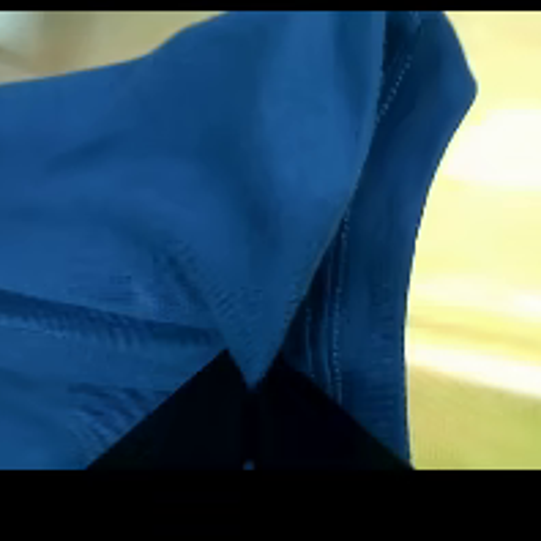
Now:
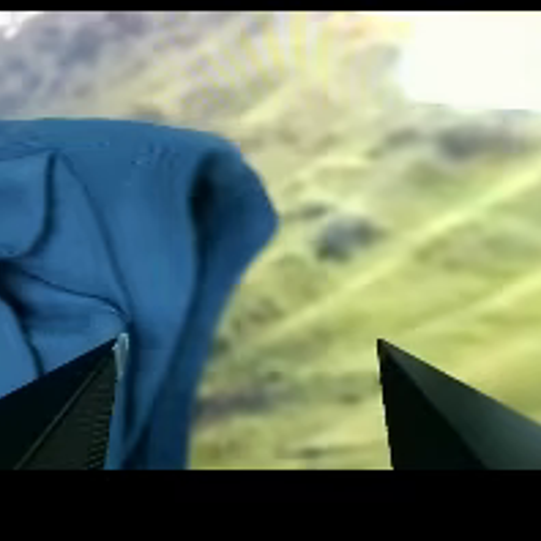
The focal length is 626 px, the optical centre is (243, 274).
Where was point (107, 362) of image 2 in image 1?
on the gripper
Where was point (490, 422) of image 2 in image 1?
on the gripper
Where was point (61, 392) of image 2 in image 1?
on the gripper
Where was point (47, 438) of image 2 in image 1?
on the gripper
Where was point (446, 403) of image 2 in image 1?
on the gripper
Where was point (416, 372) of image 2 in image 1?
on the gripper
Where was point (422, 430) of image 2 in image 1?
on the gripper
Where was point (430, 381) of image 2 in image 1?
on the gripper
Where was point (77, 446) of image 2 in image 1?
on the gripper
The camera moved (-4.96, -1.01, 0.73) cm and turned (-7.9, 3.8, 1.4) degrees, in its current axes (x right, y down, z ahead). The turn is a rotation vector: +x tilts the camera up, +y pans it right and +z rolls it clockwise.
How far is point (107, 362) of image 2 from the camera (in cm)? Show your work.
Same point in image 1: it moves with the camera, so can't triangulate
Depth by eye ≈ 17.9 cm
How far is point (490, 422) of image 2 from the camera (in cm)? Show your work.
Same point in image 1: it moves with the camera, so can't triangulate
Depth by eye ≈ 14.0 cm
